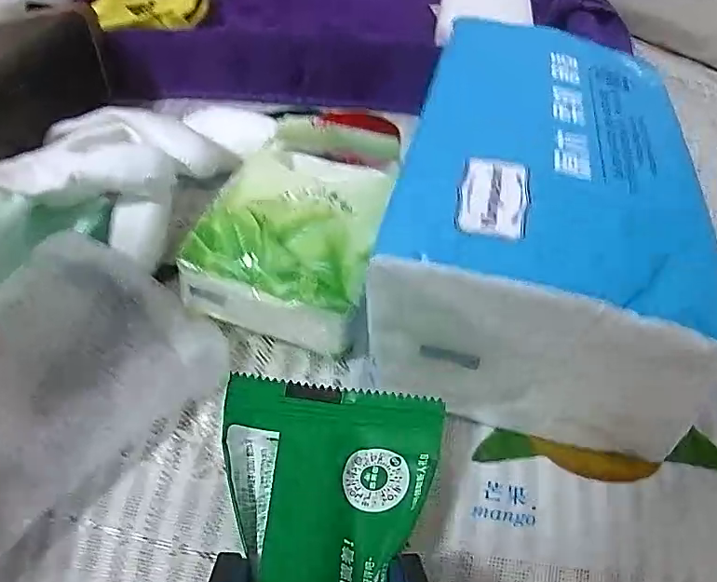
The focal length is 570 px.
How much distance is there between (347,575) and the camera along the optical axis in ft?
0.355

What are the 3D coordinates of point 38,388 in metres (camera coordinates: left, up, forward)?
(0.102, -0.027, 0.161)

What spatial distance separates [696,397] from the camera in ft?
0.397

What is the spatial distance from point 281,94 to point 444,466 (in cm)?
19.9

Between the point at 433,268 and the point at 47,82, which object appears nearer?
the point at 433,268

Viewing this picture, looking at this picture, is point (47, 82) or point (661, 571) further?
point (47, 82)

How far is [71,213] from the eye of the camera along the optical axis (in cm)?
19.0

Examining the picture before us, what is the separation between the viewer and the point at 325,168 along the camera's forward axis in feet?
0.639

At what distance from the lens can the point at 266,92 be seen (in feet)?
0.888

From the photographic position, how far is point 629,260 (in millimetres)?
119

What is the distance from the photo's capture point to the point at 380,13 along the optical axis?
0.354 m

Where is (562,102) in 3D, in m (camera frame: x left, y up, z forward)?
(-0.062, 0.060, 0.162)

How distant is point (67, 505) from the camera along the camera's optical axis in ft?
0.441

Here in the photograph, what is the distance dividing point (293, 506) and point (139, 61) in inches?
9.81

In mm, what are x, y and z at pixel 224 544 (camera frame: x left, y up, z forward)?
(33, -62, 129)

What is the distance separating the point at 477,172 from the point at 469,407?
6.1cm

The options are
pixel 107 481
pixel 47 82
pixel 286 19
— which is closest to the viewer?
pixel 107 481

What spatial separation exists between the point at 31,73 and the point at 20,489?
0.185 m

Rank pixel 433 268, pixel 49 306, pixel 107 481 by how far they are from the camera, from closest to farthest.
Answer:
pixel 433 268 < pixel 107 481 < pixel 49 306

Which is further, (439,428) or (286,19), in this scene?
(286,19)

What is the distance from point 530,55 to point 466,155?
75 mm

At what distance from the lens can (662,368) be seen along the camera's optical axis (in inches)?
4.67

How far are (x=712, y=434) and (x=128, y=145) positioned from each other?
0.218 meters
